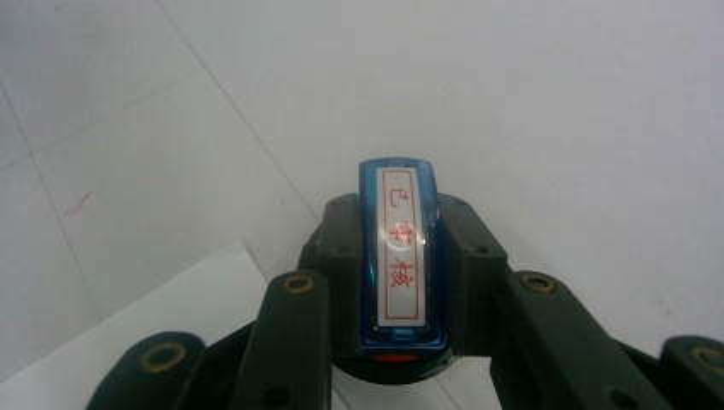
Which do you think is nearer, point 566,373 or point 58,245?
point 566,373

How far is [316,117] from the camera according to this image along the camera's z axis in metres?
0.18

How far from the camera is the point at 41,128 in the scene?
7.17 inches

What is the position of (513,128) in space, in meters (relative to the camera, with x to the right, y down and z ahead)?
(0.073, -0.036, 0.178)

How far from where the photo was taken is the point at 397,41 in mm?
203

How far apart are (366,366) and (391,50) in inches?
6.31

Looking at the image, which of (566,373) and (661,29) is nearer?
(566,373)

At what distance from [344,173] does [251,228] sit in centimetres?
4.7

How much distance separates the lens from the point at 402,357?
4.22 inches

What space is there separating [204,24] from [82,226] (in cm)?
12.7

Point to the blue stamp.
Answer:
(398, 257)

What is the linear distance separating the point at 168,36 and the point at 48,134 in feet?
0.26

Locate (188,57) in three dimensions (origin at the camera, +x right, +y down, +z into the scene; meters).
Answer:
(-0.094, -0.080, 0.200)

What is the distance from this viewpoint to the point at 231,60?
0.653 ft

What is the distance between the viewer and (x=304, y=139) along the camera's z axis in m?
0.18

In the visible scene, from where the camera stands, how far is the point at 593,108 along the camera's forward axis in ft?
0.60

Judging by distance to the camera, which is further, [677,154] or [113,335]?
[677,154]

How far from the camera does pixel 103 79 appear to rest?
0.20m
